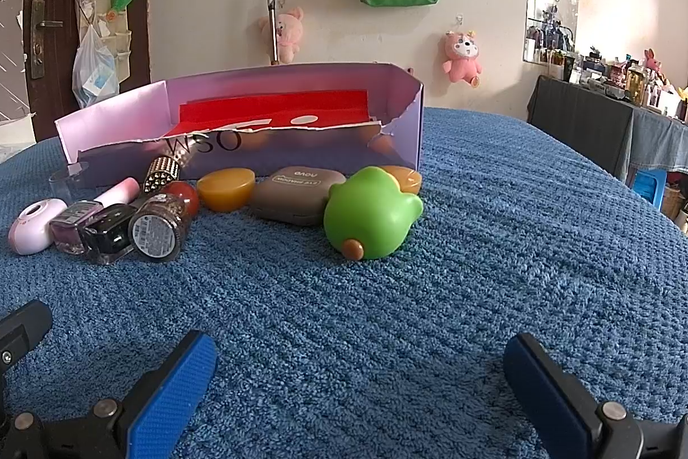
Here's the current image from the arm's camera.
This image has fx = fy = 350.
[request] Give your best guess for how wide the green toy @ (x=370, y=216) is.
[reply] 1.7 inches
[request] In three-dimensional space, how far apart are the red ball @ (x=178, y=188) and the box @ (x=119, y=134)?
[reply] 8.8 inches
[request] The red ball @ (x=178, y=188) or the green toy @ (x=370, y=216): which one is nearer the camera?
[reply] the green toy
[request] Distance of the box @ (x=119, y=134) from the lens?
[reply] 11.9 inches
